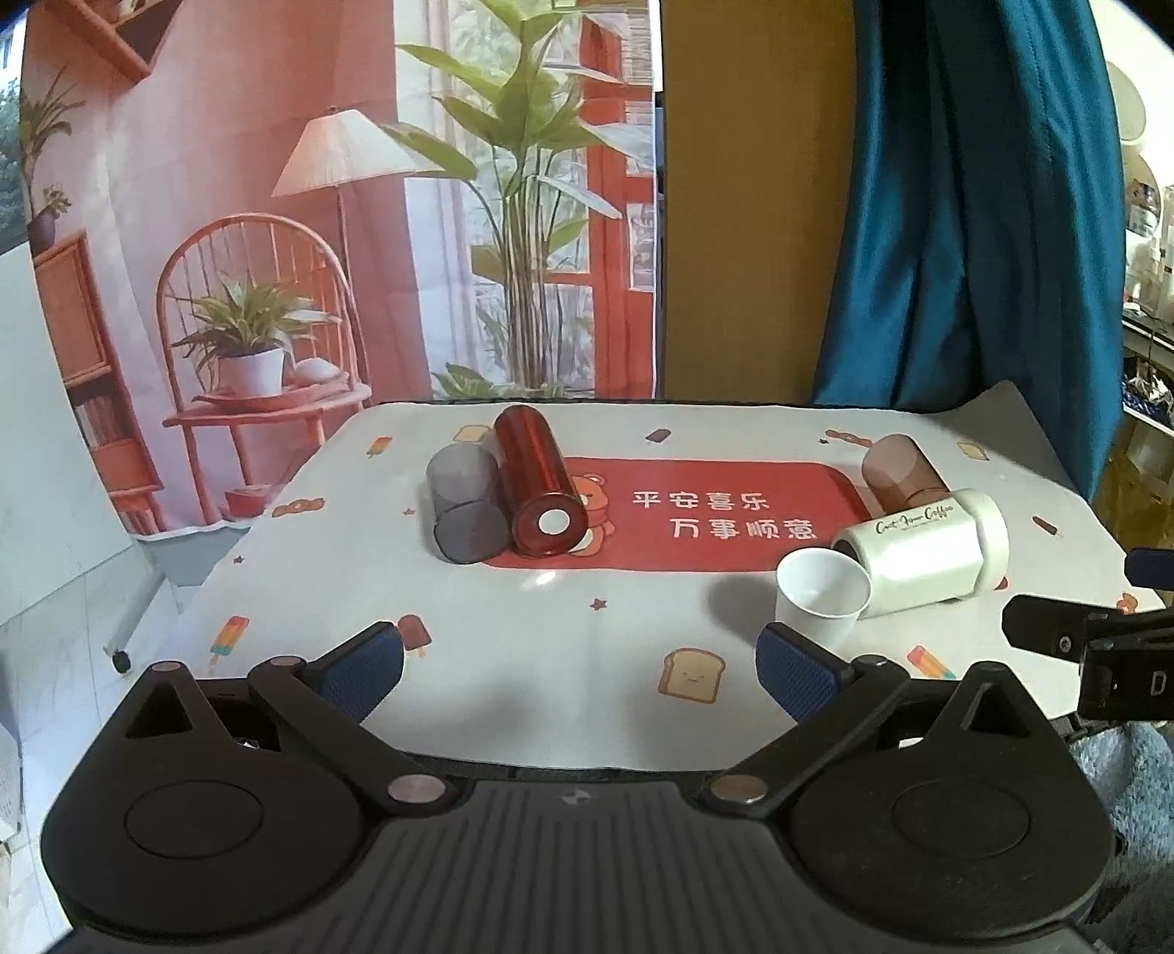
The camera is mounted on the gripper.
[request] Any idea how wide the red cylinder @ (548,514) is?
[reply] 56 millimeters
